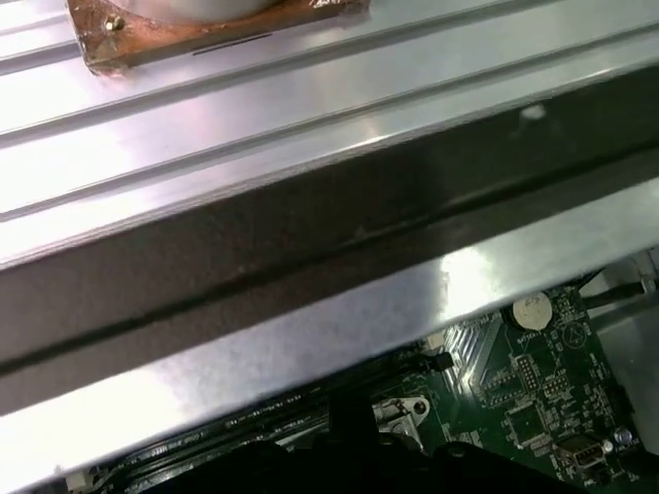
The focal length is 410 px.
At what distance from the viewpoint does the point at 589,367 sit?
0.195 m

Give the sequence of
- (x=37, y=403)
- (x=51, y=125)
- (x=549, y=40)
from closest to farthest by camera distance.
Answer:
(x=37, y=403) < (x=51, y=125) < (x=549, y=40)

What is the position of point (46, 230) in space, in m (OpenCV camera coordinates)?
(-0.143, -0.011, 0.207)

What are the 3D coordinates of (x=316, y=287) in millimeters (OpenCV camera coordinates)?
(-1, 3, 38)

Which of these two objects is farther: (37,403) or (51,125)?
(51,125)

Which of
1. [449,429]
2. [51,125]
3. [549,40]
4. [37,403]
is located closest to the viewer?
[37,403]

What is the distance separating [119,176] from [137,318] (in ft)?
0.662

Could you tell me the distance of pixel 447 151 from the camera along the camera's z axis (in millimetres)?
40

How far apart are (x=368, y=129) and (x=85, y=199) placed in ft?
0.513

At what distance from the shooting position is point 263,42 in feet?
0.739

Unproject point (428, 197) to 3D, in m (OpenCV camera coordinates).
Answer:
(0.010, -0.005, 0.040)

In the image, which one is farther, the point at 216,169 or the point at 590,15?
the point at 590,15

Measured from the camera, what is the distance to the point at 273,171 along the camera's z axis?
0.738 feet

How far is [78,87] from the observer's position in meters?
0.211

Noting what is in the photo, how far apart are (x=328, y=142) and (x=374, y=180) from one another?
19.8 cm

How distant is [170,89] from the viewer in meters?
0.217

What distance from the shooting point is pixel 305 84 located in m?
0.228

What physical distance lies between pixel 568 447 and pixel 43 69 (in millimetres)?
317

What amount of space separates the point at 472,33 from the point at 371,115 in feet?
0.268

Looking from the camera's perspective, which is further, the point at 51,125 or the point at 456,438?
the point at 51,125

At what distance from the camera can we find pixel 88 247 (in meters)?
0.035

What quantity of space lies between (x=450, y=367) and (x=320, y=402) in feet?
0.202

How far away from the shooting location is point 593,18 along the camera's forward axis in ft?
0.839
